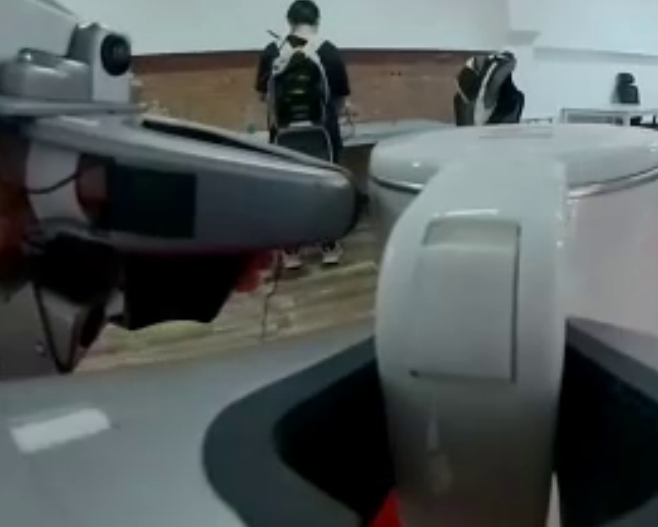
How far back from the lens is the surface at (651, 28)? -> approximately 2.76 m
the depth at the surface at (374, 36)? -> approximately 2.66 m
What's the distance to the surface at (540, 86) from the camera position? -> approximately 3.05 m
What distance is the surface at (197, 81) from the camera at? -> approximately 2.66 m
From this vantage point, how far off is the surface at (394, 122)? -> approximately 2.91 m
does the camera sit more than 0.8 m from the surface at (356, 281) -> yes
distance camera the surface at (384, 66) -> approximately 2.84 m
